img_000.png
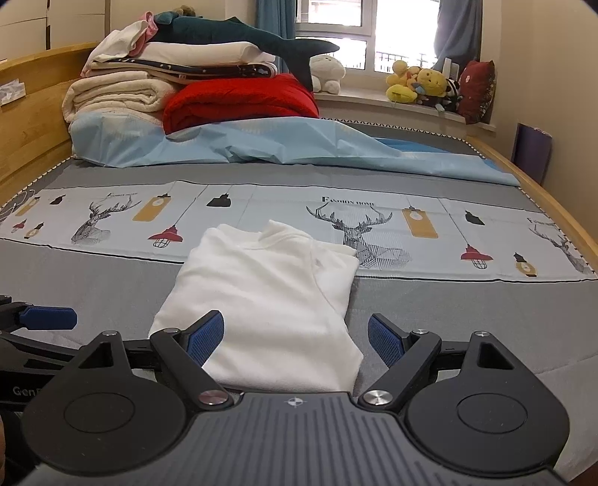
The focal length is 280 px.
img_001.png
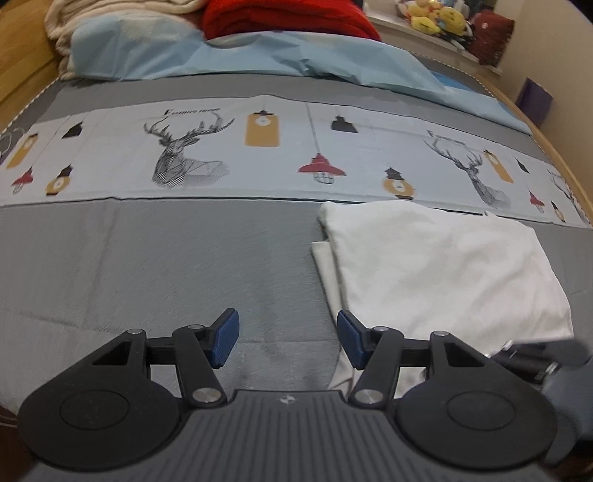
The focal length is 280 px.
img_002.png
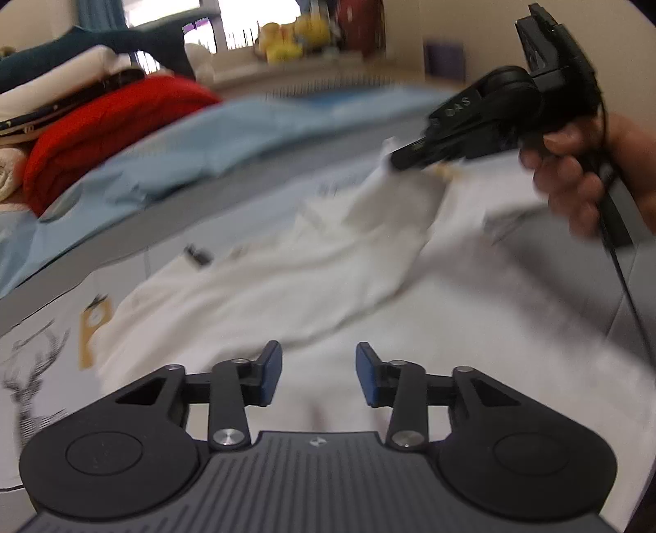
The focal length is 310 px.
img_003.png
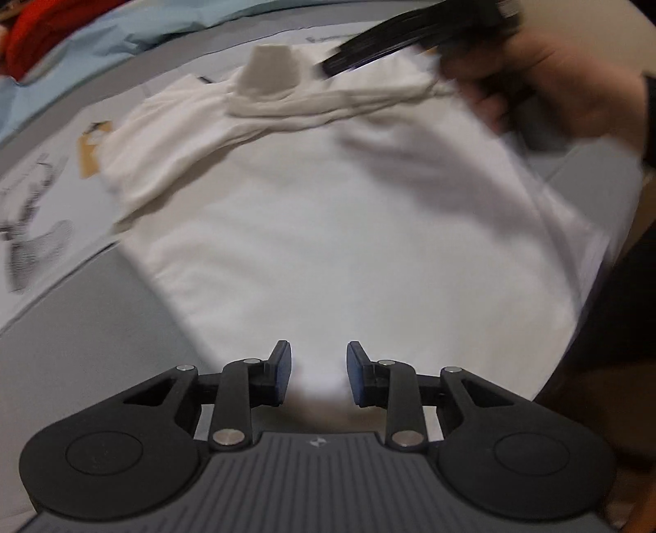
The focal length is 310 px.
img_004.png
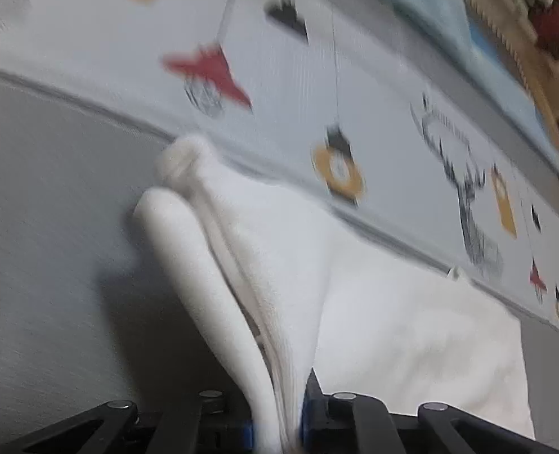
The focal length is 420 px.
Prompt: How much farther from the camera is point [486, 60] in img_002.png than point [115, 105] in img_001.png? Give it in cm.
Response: 51.3 centimeters

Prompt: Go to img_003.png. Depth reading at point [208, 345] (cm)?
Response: about 20.2 centimeters

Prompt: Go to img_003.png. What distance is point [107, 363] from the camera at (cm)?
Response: about 18.8 centimeters

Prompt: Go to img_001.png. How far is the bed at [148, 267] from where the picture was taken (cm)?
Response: about 31.3 centimeters

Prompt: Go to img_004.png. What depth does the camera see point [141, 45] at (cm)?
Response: about 28.4 centimeters

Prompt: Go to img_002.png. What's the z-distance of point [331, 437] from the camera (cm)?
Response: about 6.1 centimeters

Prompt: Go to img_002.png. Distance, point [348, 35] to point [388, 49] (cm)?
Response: about 21.8 centimeters

